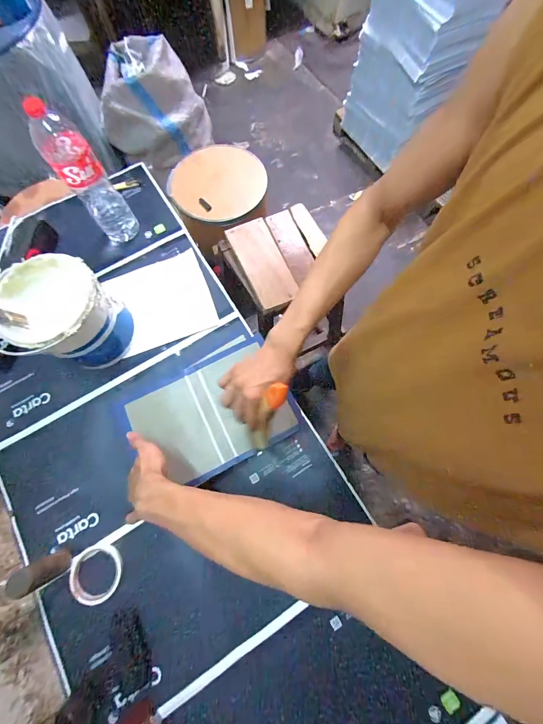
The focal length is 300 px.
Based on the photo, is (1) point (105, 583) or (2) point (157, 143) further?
(2) point (157, 143)

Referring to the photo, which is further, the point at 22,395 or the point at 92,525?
the point at 22,395

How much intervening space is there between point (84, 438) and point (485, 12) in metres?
2.178

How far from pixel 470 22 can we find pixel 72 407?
209.0 centimetres

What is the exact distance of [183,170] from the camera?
110.7 centimetres

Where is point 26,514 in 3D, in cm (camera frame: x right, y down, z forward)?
(-52.1, 32.0, 65.4)

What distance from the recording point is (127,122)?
1.221 metres

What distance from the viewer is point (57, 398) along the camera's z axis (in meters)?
0.699

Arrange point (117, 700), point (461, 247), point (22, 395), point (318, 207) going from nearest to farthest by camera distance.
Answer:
point (461, 247), point (117, 700), point (22, 395), point (318, 207)

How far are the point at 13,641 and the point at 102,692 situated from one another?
0.183m

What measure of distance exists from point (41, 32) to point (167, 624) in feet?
5.898

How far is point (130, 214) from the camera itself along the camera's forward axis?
2.563 ft

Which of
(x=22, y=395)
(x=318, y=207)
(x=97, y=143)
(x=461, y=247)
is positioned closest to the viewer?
(x=461, y=247)

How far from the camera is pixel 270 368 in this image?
423 millimetres

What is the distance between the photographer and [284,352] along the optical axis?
1.393ft

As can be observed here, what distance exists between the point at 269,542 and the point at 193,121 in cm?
165.5

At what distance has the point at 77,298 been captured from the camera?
572 mm

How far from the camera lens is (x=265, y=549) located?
0.907 ft

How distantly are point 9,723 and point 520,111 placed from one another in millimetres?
993

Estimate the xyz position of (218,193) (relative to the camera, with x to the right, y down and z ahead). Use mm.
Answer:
(-214, -690, 1170)

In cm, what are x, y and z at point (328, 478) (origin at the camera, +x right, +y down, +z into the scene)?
(11.6, 23.6, 62.5)

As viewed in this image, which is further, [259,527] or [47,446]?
[47,446]

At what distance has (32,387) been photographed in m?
0.711
